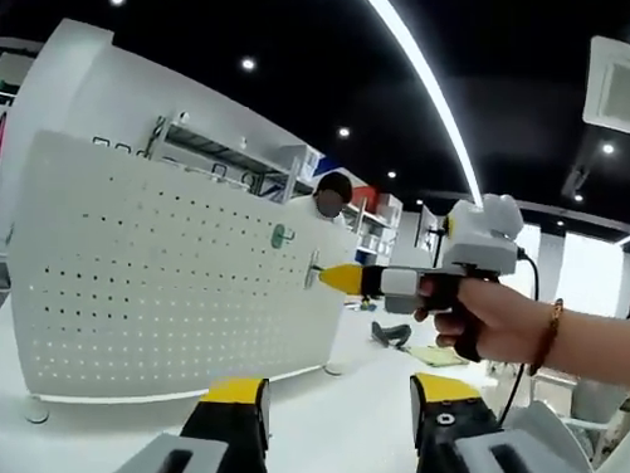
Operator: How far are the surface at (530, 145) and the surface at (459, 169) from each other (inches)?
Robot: 60.7
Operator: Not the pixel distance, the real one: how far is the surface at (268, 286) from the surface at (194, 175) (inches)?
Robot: 9.7
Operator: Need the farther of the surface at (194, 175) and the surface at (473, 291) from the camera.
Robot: surface at (194, 175)
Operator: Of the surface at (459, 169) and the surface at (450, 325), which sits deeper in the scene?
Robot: surface at (459, 169)
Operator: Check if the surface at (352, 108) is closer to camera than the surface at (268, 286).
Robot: no
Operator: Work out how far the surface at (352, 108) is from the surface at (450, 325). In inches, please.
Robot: 139.0
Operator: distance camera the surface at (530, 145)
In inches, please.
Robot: 98.0
